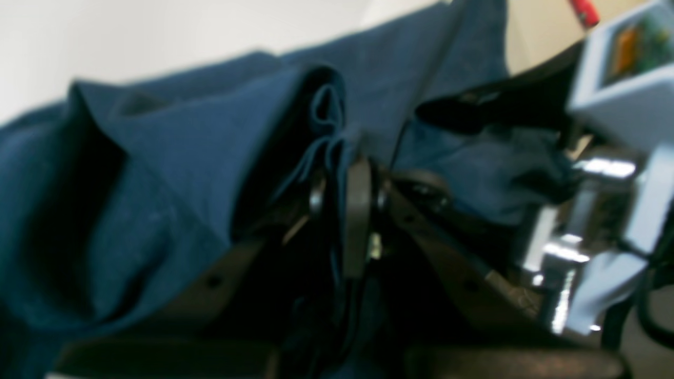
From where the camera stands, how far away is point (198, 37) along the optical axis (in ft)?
0.48

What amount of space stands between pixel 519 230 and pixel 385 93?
0.11 meters

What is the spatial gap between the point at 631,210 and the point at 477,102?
0.09m

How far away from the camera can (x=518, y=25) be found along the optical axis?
0.28 m

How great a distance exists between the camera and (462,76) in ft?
0.68

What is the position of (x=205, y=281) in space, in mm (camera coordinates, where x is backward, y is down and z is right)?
(-63, 20, -30)

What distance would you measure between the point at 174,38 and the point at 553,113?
0.20 m

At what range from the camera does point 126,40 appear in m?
0.13

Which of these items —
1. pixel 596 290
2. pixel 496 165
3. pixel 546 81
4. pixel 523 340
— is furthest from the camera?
pixel 496 165

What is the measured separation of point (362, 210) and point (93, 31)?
0.15m

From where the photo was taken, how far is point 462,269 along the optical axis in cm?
6.7

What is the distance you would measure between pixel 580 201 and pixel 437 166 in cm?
9.4

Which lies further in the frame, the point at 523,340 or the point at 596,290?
the point at 596,290

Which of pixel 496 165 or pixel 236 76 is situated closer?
pixel 236 76

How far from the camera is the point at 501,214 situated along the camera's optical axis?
20.9 cm

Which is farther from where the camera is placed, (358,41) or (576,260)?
(358,41)

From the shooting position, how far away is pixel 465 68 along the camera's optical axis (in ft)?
0.69

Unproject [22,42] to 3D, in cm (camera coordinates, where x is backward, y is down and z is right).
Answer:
(-11.6, -6.3, -13.4)

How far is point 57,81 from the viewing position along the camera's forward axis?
12.0 cm

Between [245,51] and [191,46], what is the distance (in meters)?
0.03

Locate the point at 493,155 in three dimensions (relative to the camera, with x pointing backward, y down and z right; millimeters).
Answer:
(-212, -28, 112)

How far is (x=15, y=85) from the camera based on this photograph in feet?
0.37

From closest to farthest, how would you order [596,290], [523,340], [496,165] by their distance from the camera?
[523,340]
[596,290]
[496,165]
